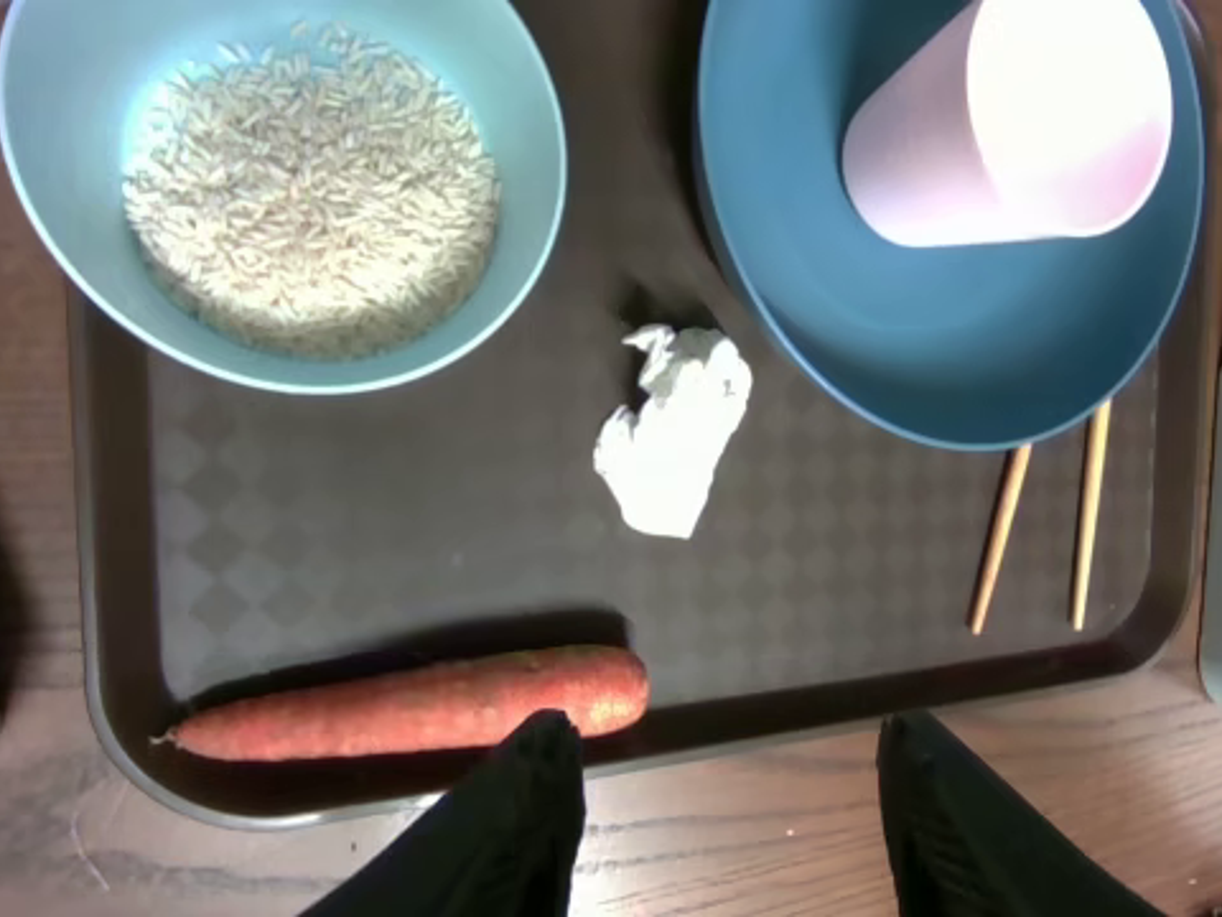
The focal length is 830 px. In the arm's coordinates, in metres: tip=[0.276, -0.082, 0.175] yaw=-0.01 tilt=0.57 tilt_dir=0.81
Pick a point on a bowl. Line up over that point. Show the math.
Bowl: pixel (92, 52)
Going straight down, the gripper lands at: (488, 539)
Gap right in the image ≈ -0.093 m
Gap up in the image ≈ 0.122 m
Image right, in the arm's axes = (cos(yaw), sin(yaw)) = (cos(-0.01), sin(-0.01)) = (1.000, -0.010)
Image up, in the arm's axes = (-sin(yaw), cos(yaw)) = (0.010, 1.000)
Move = gap right × image right + gap up × image up = -0.093 × (1.000, -0.010) + 0.122 × (0.010, 1.000) = (-0.092, 0.123) m
Goal = tip + move = (0.276, -0.082) + (-0.092, 0.123) = (0.184, 0.041) m
Distance to move = √((-0.092)² + 0.123²) = 0.154 m
Lined up before the move (within 0.02 m)? 0.154 ≥ 0.02, so no
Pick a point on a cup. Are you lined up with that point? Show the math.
Cup: pixel (1009, 138)
Going straight down, the gripper lands at: (488, 539)
Gap right in the image ≈ 0.125 m
Gap up in the image ≈ 0.115 m
Image right, in the arm's axes = (cos(yaw), sin(yaw)) = (cos(-0.01), sin(-0.01)) = (1.000, -0.010)
Image up, in the arm's axes = (-sin(yaw), cos(yaw)) = (0.010, 1.000)
Move = gap right × image right + gap up × image up = 0.125 × (1.000, -0.010) + 0.115 × (0.010, 1.000) = (0.126, 0.114) m
Goal = tip + move = (0.276, -0.082) + (0.126, 0.114) = (0.402, 0.032) m
Distance to move = √(0.126² + 0.114²) = 0.170 m
Lined up (within 0.02 m)? 0.170 ≥ 0.02, so no
